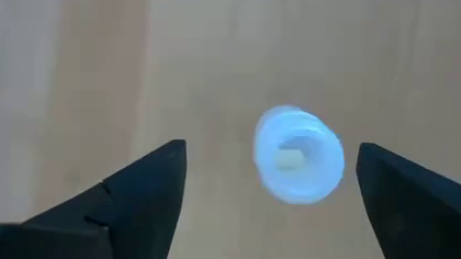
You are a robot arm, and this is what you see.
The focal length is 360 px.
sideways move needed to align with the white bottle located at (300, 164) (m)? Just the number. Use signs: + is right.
0.011
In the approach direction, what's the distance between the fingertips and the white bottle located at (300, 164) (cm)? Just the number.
1.4
